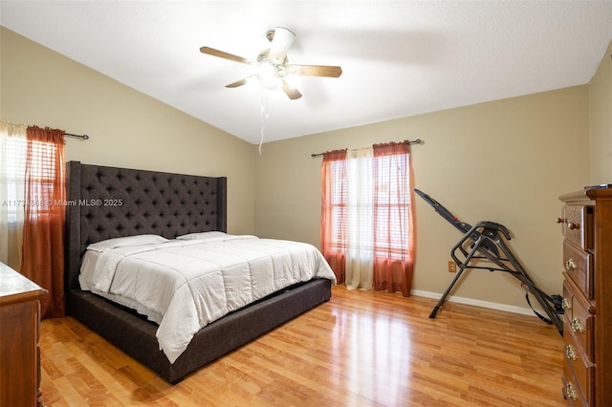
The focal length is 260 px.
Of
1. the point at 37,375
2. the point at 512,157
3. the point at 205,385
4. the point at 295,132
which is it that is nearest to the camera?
the point at 37,375

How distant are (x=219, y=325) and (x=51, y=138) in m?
2.32

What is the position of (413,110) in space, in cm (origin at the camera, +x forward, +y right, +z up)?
(295, 120, 104)

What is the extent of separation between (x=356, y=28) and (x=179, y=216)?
2.82m

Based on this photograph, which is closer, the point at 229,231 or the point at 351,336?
the point at 351,336

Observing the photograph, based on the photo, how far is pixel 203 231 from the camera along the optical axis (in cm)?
360

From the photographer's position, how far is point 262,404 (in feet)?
4.57

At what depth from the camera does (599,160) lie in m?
2.05

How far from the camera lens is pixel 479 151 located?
8.86 feet

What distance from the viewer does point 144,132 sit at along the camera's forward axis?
3100mm

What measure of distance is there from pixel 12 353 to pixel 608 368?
6.22 ft

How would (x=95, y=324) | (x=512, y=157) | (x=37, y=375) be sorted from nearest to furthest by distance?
(x=37, y=375) → (x=95, y=324) → (x=512, y=157)

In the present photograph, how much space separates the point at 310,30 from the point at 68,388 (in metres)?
2.68

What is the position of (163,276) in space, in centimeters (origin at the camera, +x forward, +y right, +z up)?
(170, -92, -47)

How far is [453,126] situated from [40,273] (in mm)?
4167

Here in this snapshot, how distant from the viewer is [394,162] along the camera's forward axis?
3133mm

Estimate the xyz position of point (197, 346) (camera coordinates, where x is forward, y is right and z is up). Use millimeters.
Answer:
(1631, -670, -883)

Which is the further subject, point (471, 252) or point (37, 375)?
point (471, 252)

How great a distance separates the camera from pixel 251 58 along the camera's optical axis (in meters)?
2.31

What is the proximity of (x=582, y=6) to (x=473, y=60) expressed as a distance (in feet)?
1.99

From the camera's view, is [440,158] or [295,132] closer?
[440,158]

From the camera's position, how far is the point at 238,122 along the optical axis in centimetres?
366

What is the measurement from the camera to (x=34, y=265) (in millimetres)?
2266
